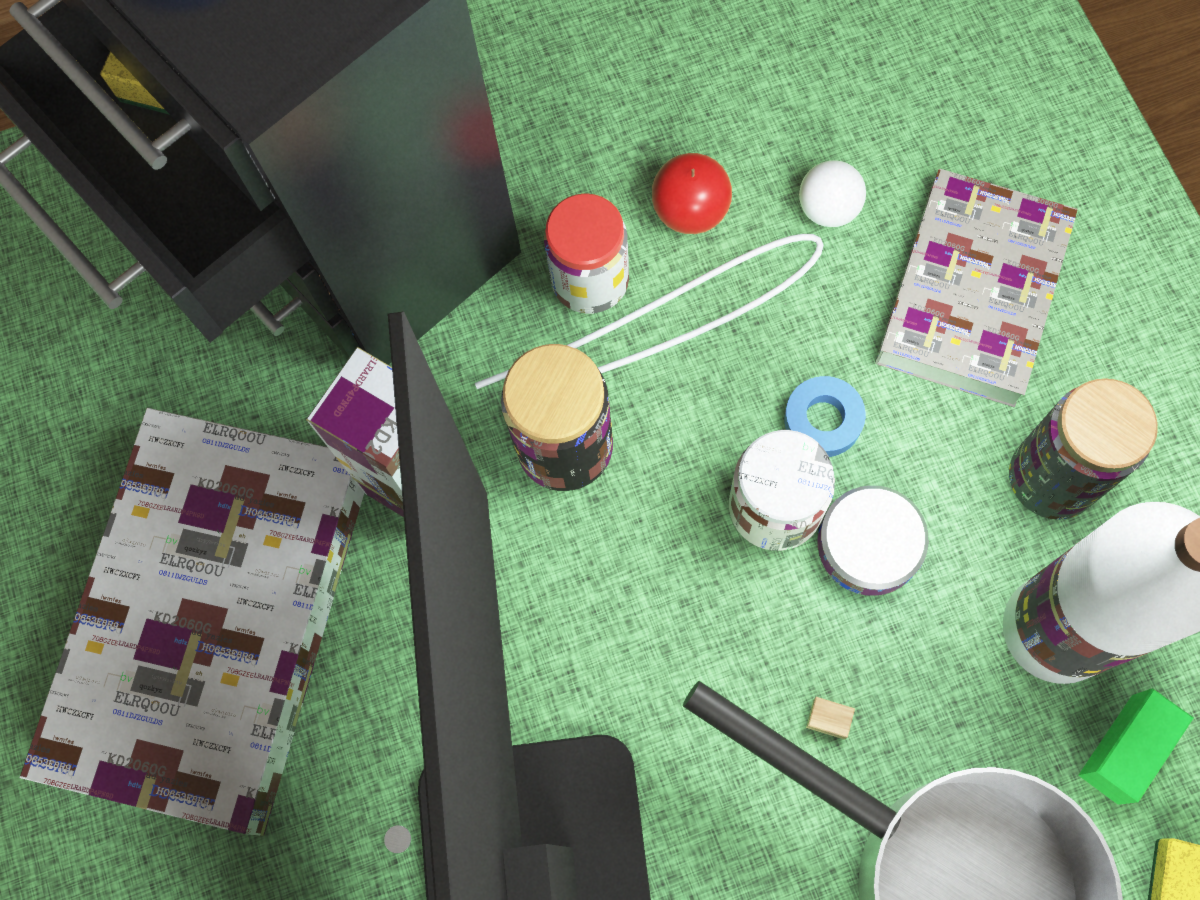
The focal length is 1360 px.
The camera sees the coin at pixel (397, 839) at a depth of 1.057 metres.
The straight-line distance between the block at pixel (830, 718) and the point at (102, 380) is 0.679 metres.
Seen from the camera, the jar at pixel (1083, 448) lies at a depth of 0.975 metres.
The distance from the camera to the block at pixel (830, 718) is 1.056 metres.
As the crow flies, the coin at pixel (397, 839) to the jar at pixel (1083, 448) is 0.595 metres.
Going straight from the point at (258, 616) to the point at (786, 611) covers 0.419 metres.
